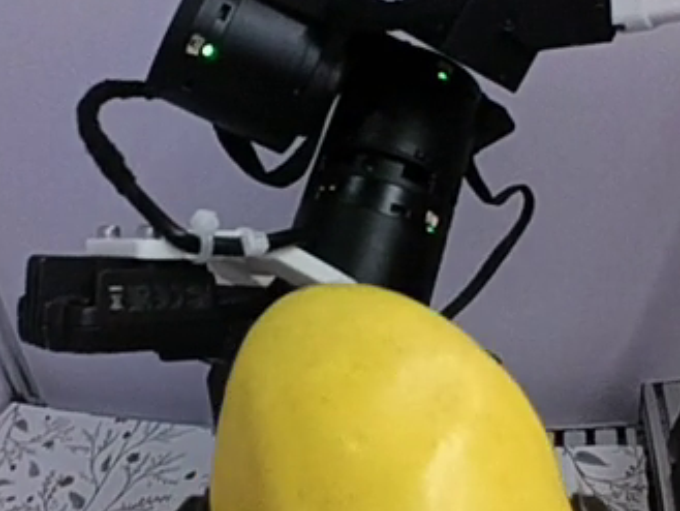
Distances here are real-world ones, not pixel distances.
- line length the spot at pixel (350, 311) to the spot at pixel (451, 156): 0.174 meters
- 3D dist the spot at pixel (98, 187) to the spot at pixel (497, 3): 0.552 meters
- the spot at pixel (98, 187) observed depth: 0.686 meters
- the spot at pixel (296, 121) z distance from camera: 0.243 meters
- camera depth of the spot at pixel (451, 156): 0.254 meters
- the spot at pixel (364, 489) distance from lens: 0.071 meters
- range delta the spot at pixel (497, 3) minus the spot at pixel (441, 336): 0.136 meters
